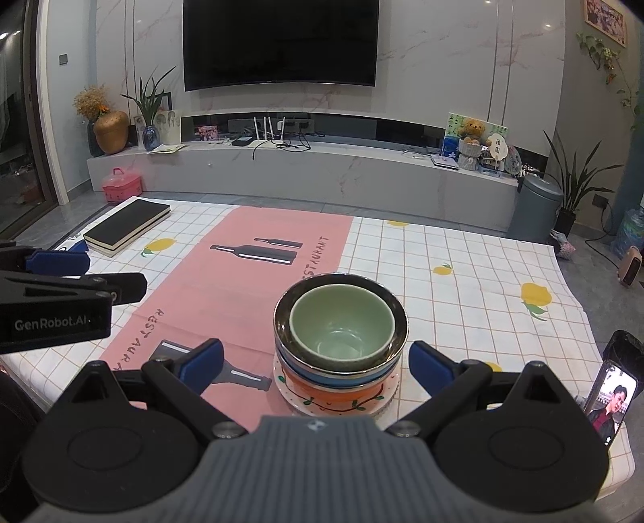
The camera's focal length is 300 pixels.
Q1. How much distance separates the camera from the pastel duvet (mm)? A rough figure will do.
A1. I can't answer that: there isn't a pastel duvet in the photo.

Q2. Who's farther from the camera here, the point at x=341, y=438 or the dark bowl?
A2. I think the dark bowl.

